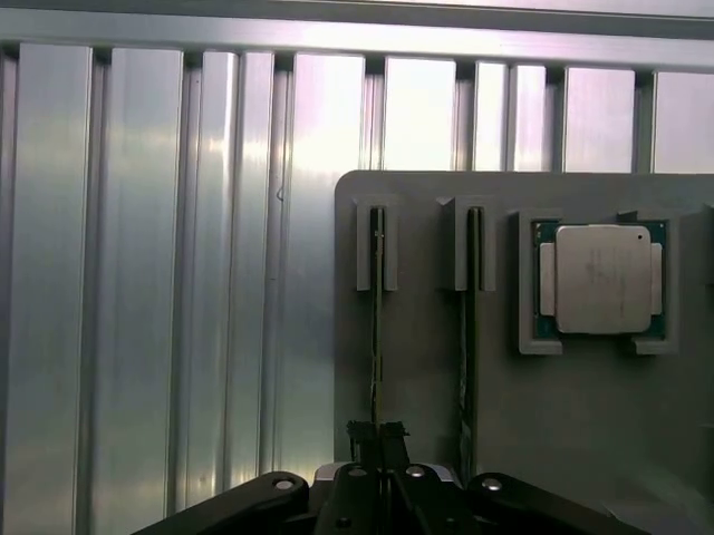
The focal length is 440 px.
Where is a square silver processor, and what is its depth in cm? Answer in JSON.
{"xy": [604, 261], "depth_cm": 17.1}
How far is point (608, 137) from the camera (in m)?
0.192
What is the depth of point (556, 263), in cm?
17.1
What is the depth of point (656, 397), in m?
0.184
